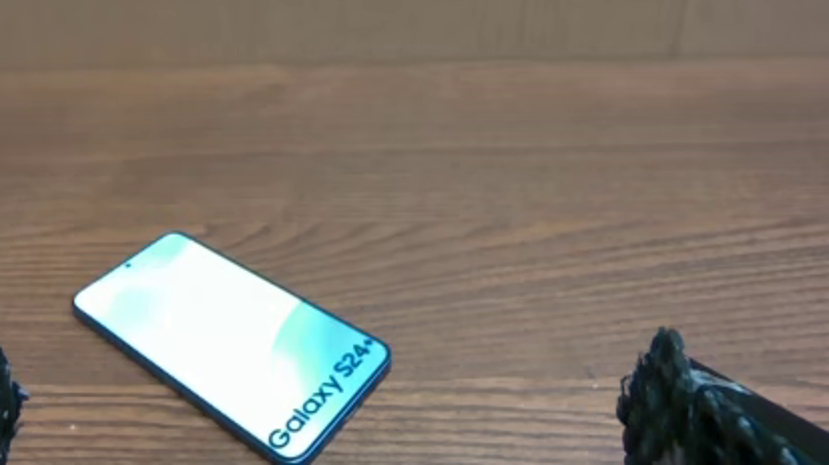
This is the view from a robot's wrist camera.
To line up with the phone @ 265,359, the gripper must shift left.
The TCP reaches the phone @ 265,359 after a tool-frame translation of 0.030 m left, 0.147 m down and 0.156 m forward.
